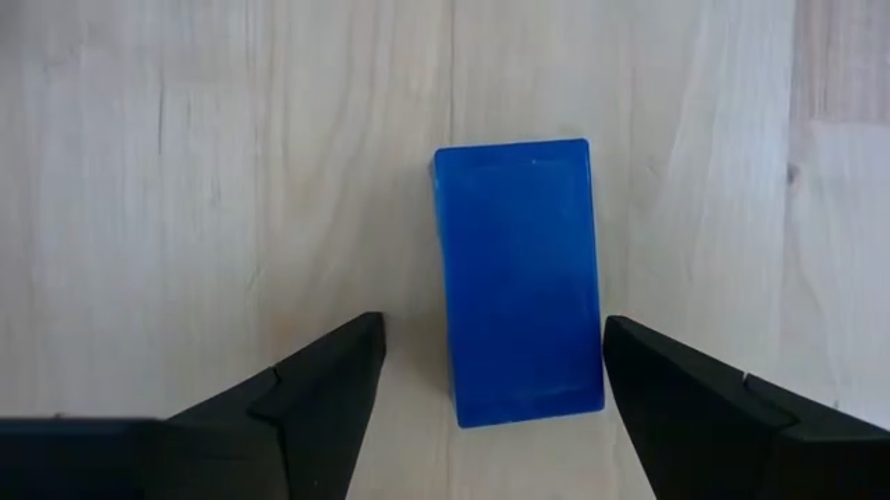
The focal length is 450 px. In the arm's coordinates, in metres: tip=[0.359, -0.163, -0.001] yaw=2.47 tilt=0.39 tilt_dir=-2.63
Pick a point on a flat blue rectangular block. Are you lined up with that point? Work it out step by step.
Flat blue rectangular block: at (519, 282)
Spot straight below the gripper: (490, 333)
Offset right in the picture ≈ 0.004 m
Offset up in the picture ≈ 0.013 m
Picture right, in the arm's axes = (cos(yaw), sin(yaw)) = (cos(2.47), sin(2.47)) = (-0.783, 0.622)
Picture up, in the arm's axes = (-sin(yaw), cos(yaw)) = (-0.622, -0.783)
Move = offset right × picture right + offset up × picture up = 0.004 × (-0.783, 0.622) + 0.013 × (-0.622, -0.783) = (-0.011, -0.008) m
Target = tip + move = (0.359, -0.163) + (-0.011, -0.008) = (0.348, -0.171) m
Distance to move = √((-0.011)² + (-0.008)²) = 0.014 m
Lined up (within 0.02 m)? 0.014 < 0.02, so yes
